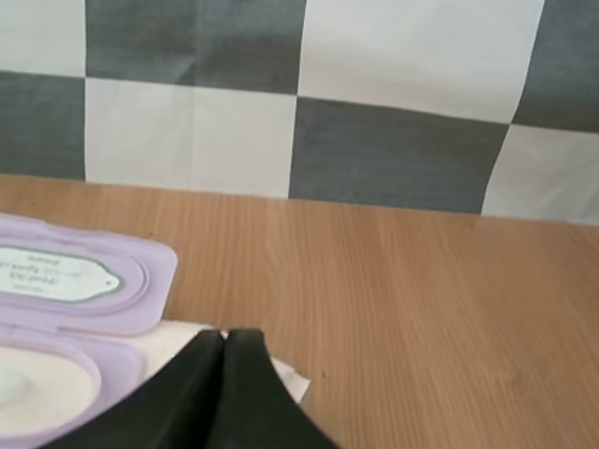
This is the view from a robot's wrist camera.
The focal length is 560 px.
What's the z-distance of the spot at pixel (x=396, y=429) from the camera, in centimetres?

27.3 cm

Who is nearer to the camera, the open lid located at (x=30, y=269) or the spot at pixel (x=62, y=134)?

the open lid located at (x=30, y=269)

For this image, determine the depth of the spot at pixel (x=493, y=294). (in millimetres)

367 mm

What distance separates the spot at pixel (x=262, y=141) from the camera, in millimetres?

420 mm

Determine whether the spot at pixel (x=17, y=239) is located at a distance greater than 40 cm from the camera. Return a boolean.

false

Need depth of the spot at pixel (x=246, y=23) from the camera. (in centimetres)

38.4 cm

